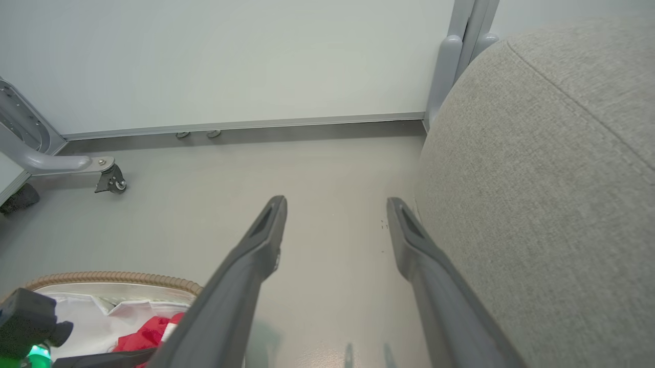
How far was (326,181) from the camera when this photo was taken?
55.2 cm

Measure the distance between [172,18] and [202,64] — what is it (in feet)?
0.288

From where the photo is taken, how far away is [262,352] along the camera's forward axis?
34.8 cm

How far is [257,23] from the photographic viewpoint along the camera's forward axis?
441 millimetres

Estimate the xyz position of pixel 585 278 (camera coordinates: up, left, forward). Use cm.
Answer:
(-4.5, -12.2, 11.4)

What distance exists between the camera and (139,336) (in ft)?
0.930

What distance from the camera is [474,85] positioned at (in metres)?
0.224

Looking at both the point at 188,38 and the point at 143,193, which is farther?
the point at 143,193

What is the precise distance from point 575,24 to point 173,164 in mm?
743

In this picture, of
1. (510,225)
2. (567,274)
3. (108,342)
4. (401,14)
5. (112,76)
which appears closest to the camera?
(567,274)

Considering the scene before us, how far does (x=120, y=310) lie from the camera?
307 mm

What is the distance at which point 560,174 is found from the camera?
5.40 inches

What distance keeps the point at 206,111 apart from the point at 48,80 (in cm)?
34.5

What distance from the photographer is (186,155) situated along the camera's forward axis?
65.0 centimetres

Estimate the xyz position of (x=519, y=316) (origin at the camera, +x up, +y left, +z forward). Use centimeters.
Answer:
(-7.9, -11.3, 14.4)

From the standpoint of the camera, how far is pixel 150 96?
548mm

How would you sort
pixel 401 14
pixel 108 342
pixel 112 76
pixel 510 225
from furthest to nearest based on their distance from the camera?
pixel 112 76 > pixel 401 14 > pixel 108 342 > pixel 510 225

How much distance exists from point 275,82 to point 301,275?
386 millimetres

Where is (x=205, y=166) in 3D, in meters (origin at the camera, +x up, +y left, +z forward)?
(0.041, 0.300, 0.616)

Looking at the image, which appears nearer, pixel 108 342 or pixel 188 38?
pixel 108 342

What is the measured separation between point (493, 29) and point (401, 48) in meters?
0.164

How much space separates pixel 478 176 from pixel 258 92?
0.475 metres

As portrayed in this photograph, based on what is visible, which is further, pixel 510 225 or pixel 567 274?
pixel 510 225
